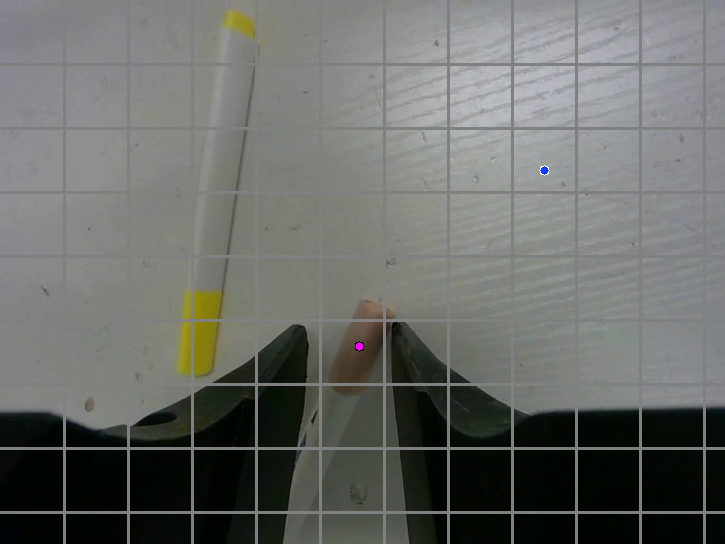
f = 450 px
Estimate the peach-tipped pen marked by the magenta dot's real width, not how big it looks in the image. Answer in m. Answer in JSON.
{"result_m": 0.013}
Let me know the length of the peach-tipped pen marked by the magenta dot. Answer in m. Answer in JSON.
{"result_m": 0.034}
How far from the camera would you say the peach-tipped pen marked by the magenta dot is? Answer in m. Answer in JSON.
{"result_m": 0.151}
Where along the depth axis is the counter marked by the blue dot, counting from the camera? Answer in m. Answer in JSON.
{"result_m": 0.140}
